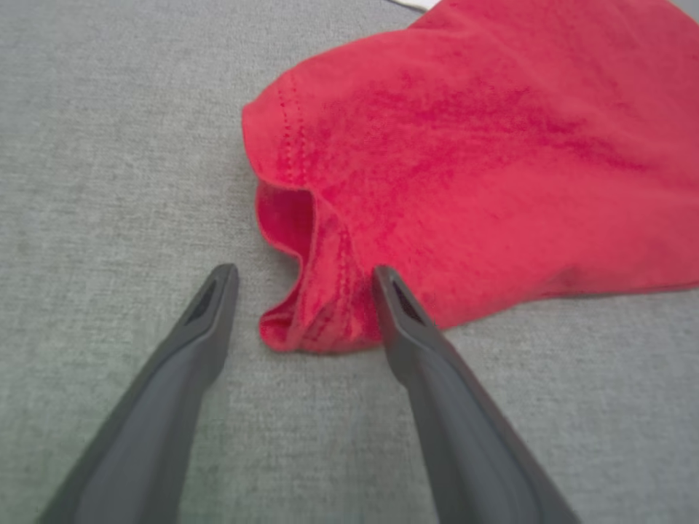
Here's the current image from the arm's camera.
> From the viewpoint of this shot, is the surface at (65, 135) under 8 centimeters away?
No.
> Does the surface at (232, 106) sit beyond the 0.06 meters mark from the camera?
Yes.
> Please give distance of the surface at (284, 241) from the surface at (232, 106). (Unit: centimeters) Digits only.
7.1
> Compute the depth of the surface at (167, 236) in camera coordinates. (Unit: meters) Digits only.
0.103
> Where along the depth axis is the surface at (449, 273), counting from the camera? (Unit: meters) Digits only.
0.113
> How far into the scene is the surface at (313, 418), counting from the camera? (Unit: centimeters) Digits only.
9.0
